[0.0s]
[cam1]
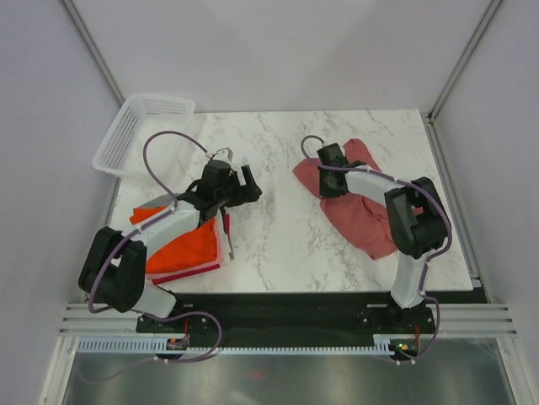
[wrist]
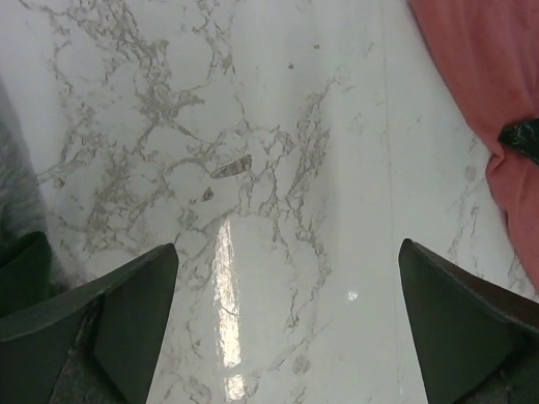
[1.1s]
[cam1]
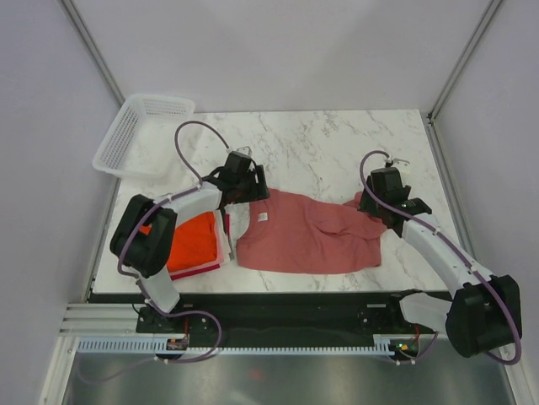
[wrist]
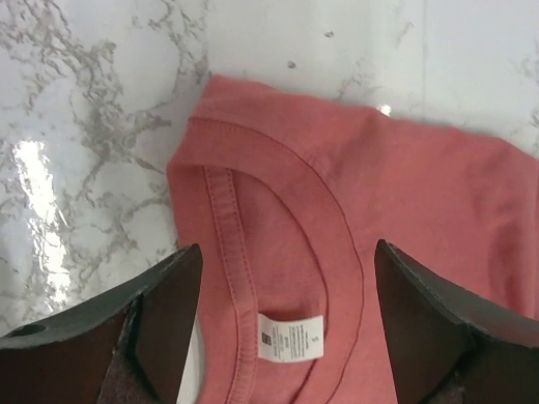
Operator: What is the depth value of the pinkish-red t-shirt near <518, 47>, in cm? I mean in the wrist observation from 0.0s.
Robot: Close to 31.6 cm.
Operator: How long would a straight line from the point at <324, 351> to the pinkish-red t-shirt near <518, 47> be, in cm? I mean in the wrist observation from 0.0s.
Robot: approx 28.2 cm
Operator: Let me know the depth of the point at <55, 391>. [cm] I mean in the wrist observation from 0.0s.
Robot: Somewhere near 7.6 cm.
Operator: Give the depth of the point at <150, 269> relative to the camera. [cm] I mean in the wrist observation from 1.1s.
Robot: Maybe 11.8 cm.
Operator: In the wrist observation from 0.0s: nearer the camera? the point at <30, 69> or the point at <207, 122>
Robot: I'd say the point at <30, 69>.
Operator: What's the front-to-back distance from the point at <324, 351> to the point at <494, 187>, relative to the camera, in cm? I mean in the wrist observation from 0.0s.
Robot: Estimated 4.9 cm.
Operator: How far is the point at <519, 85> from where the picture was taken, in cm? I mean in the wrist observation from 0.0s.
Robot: That's 29.9 cm.
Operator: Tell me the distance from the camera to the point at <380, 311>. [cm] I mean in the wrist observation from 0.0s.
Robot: 28.4 cm from the camera.
